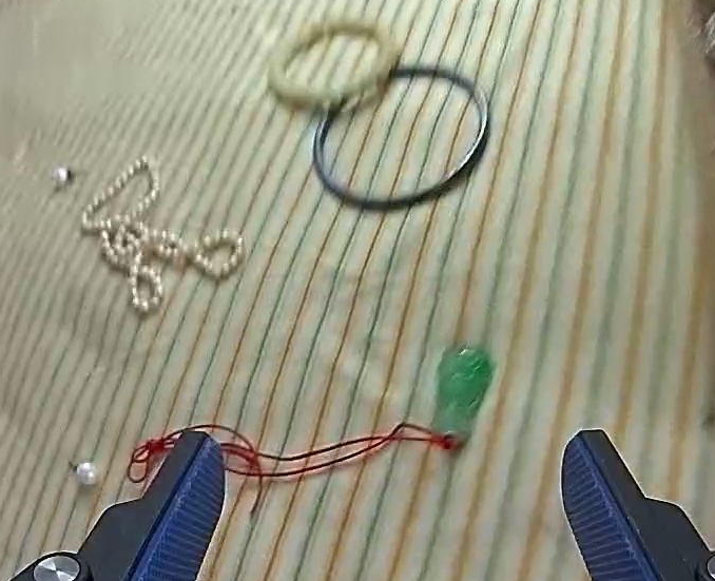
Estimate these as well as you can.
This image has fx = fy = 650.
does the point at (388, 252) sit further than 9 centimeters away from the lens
yes
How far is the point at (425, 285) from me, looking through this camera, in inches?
8.6 inches
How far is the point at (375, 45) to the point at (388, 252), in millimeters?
109 millimeters
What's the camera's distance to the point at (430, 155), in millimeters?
240 millimeters
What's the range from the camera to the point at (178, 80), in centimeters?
30.6 centimeters
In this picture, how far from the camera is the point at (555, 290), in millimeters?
203 millimeters
